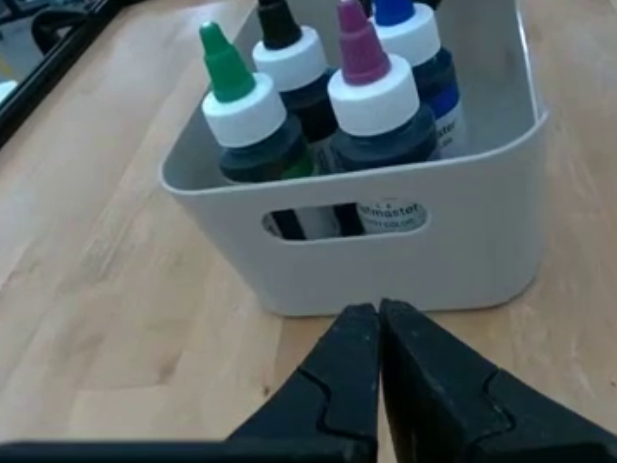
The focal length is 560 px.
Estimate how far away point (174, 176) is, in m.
0.212
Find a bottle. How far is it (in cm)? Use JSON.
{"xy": [387, 136], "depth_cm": 18.4}
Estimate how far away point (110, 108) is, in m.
0.485
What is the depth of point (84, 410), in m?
0.247
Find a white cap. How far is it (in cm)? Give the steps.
Position in the image: (248, 118)
Endpoints: (210, 129), (279, 97)
Size in the image = sqrt((279 - 210)**2 + (129 - 97)**2) = 76 px
Real size ~ 2.7 cm
Depth = focal length * real size / size in the image = 560 * 2.7 / 76 = 19.9 cm
